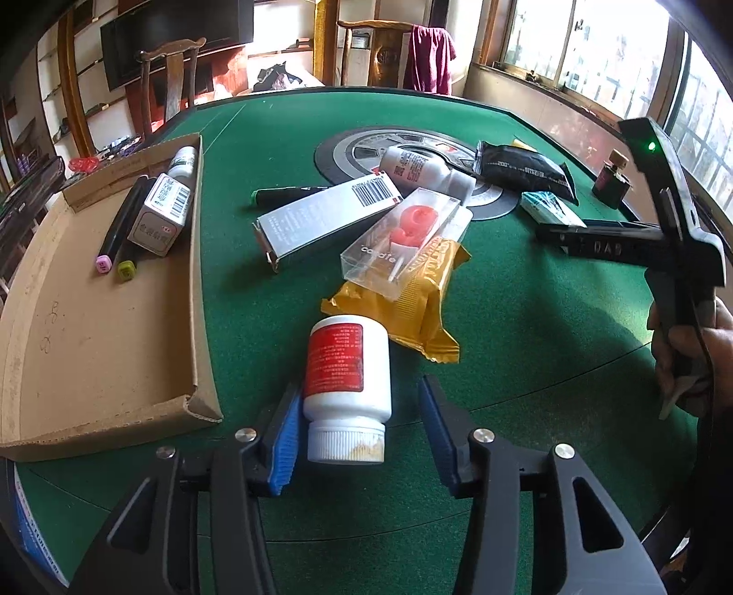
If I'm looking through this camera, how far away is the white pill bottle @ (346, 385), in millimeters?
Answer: 96 millimeters, roughly.
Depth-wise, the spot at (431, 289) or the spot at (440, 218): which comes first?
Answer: The spot at (431, 289), it seems.
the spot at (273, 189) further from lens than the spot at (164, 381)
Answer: yep
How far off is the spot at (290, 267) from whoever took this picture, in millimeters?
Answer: That's 169 millimeters.
